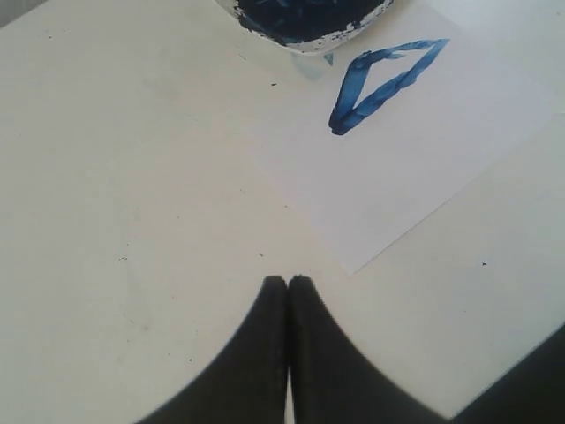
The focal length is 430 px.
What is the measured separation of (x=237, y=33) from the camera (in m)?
0.578

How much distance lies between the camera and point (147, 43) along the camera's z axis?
23.28 inches

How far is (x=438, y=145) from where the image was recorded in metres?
0.460

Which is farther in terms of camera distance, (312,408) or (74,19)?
(74,19)

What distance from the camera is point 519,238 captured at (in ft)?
1.325

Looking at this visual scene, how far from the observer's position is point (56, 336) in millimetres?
433

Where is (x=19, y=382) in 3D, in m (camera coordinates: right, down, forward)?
(-0.250, 0.182, 0.419)

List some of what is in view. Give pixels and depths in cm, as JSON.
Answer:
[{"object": "dish", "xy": [341, 30], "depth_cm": 53.7}, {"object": "triangle", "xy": [389, 88], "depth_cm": 50.1}, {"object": "paper", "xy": [423, 150], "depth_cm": 46.0}]

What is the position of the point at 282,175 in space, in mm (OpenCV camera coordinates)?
(0, -19, 477)

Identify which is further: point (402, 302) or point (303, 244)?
point (303, 244)

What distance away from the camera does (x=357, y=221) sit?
43.8 centimetres

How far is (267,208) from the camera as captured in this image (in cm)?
46.2

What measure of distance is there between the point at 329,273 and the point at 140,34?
1.377 ft

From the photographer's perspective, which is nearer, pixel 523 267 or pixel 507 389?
pixel 507 389

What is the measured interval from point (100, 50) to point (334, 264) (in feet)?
1.424

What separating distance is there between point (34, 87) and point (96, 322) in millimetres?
340

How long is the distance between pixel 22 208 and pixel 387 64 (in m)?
0.455

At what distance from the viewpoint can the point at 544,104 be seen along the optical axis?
460mm
